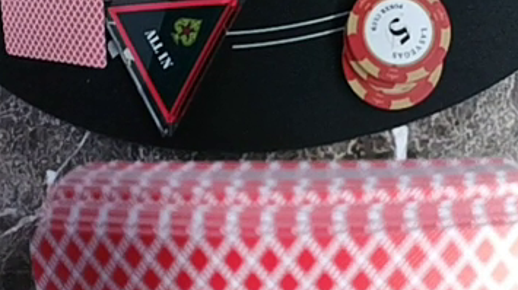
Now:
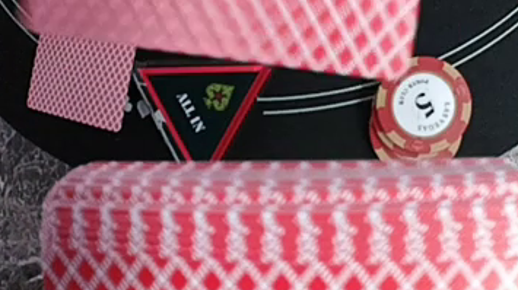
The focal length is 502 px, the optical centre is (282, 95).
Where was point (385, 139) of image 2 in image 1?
[358, 68]
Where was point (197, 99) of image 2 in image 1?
[165, 35]
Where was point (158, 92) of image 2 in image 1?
[127, 30]
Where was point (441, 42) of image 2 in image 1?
out of view
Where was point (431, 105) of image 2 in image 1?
[406, 31]
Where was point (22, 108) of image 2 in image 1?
[0, 56]
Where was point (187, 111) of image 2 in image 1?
[155, 47]
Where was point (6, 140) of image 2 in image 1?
out of view
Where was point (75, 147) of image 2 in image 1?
[47, 94]
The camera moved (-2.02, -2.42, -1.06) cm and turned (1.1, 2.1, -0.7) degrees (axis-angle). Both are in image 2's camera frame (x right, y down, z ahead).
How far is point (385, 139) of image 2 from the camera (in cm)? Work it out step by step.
Same point in image 1: (358, 68)
Lens distortion: small
Without the rotation = (358, 68) rotated by (-1.1, -2.1, 0.7) degrees = (339, 79)
Parallax in y = 79 − 139 = -60 px
Pixels from centre = 79 − 95 = -16 px
Depth = (focal length × move down − pixels from centre × move ahead) / parallax = (502 × (-2.42) − (-16) × (-1.06)) / (-60) = (-1214.84 − 16.96) / (-60) = -1231.8 / (-60) = 20.5 cm
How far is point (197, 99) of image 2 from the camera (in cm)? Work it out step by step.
Same point in image 1: (165, 35)
Lens distortion: small
Without the rotation = (165, 35) rotated by (-1.1, -2.1, 0.7) degrees = (146, 43)
Parallax in y = 43 − 99 = -56 px
Pixels from centre = 43 − 95 = -52 px
Depth = (focal length × move down − pixels from centre × move ahead) / parallax = (502 × (-2.42) − (-52) × (-1.06)) / (-56) = (-1214.84 − 55.12) / (-56) = -1269.96 / (-56) = 22.7 cm
